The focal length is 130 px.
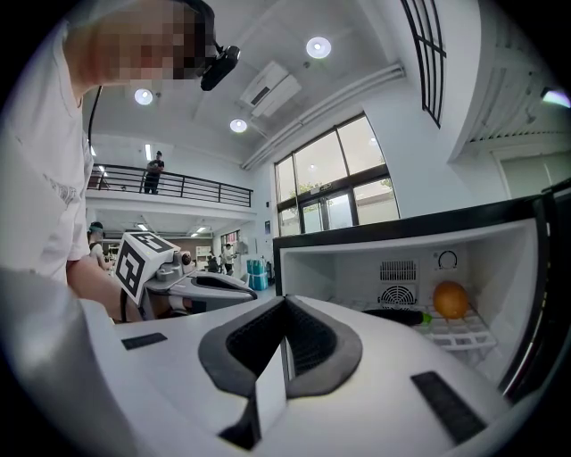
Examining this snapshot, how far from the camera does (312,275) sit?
0.308 metres

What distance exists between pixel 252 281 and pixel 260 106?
493.1 cm

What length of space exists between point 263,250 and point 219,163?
3.536 meters

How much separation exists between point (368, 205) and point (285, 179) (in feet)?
9.138

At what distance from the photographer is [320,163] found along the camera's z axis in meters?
3.594

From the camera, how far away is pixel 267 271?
413.0cm

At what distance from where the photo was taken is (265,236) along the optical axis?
4.571 m

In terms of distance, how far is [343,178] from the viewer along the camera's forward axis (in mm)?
3140

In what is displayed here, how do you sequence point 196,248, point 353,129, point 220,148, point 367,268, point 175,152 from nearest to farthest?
point 367,268, point 353,129, point 175,152, point 220,148, point 196,248

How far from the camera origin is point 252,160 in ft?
15.778

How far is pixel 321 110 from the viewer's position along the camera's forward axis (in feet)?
9.354

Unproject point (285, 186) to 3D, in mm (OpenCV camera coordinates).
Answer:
(-15, -1406, 4460)

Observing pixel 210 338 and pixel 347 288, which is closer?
pixel 210 338

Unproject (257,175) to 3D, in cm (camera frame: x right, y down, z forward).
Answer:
(-115.8, -211.5, 510.4)

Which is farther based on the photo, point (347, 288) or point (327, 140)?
point (327, 140)

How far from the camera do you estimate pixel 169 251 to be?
152 millimetres

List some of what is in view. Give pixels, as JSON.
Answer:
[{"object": "eggplant", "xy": [398, 315]}, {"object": "fridge shelf", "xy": [463, 336]}]

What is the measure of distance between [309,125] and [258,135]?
1.946 meters
